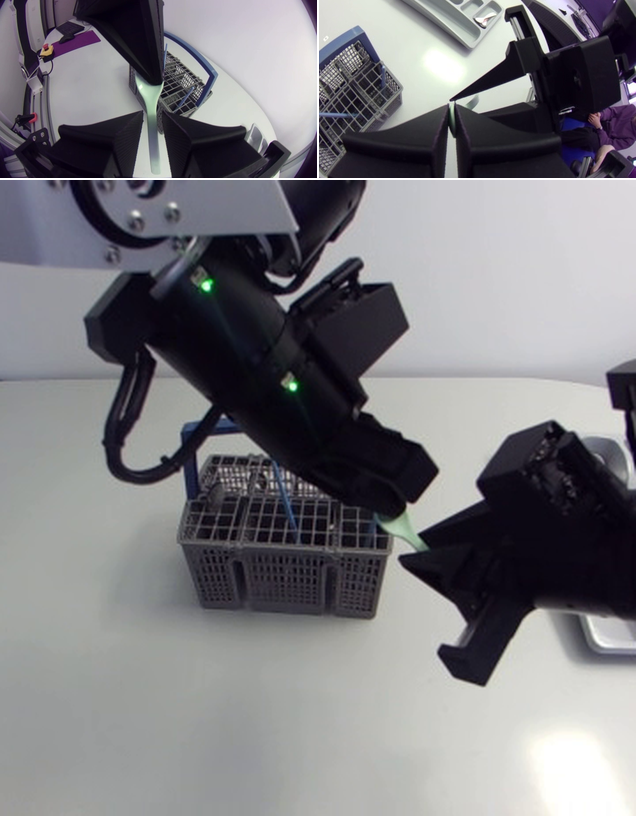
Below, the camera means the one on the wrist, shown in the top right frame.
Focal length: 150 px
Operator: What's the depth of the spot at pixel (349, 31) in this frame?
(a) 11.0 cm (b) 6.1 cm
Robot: a
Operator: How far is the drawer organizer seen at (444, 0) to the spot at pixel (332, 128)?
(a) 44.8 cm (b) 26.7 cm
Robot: a
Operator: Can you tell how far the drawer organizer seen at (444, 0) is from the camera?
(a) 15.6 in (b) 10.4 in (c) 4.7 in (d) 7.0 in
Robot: a
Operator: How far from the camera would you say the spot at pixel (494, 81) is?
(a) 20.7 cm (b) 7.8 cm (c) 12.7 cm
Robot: c
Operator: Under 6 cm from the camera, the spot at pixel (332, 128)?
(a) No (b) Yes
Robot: a
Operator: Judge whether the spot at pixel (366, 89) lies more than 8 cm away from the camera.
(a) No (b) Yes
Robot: b
